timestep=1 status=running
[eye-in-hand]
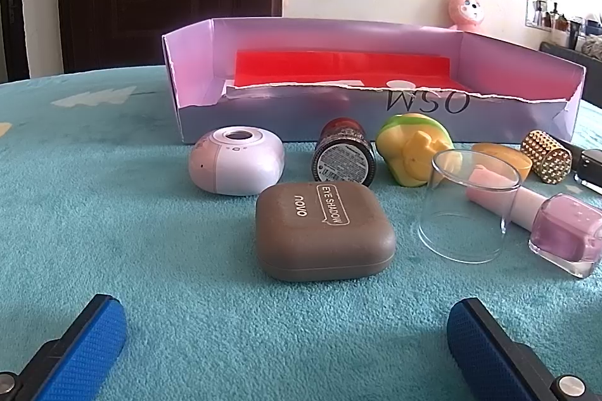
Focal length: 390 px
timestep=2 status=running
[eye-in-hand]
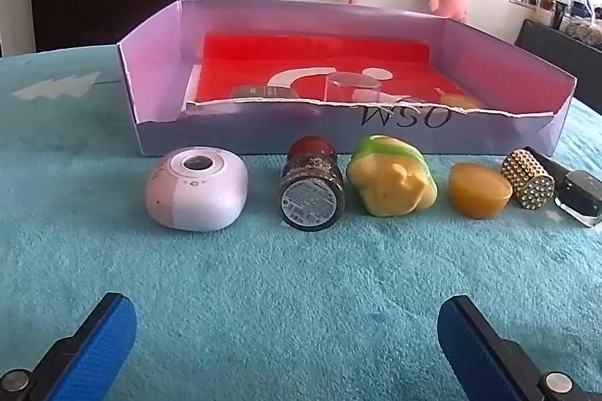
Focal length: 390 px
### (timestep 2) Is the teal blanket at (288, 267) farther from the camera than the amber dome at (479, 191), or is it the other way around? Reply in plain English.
When the teal blanket at (288, 267) and the amber dome at (479, 191) are compared by camera distance, the farther is the amber dome.

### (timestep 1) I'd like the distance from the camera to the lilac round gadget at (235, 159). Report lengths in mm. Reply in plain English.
The estimated depth of the lilac round gadget at (235, 159) from the camera is 171 mm.

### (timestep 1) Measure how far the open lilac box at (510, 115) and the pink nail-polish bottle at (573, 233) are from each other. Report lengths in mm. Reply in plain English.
The pink nail-polish bottle at (573, 233) lies at a distance from the open lilac box at (510, 115) of about 138 mm.

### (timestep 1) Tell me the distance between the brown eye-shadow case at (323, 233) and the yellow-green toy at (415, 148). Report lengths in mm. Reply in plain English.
Measured point to point, the brown eye-shadow case at (323, 233) and the yellow-green toy at (415, 148) are 77 mm apart.

